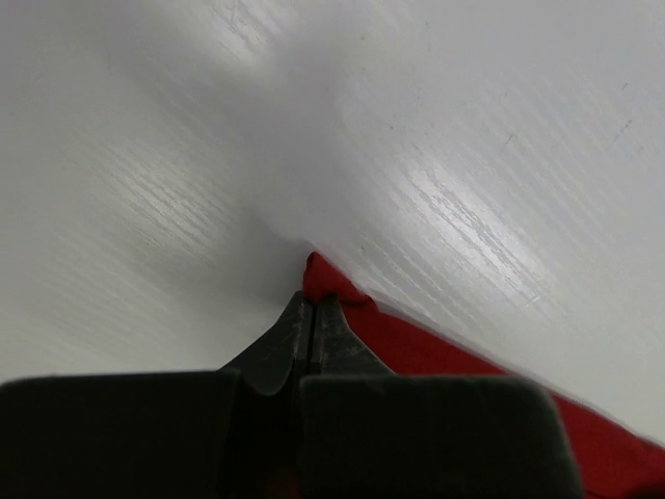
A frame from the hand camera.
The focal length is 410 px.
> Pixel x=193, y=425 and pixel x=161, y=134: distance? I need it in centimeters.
Approximately 11.2 centimeters
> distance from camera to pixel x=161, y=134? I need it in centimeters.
Approximately 12.4 centimeters
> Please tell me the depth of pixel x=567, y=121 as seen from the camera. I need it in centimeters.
Approximately 13.5 centimeters
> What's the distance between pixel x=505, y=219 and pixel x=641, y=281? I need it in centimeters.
Approximately 6.8 centimeters
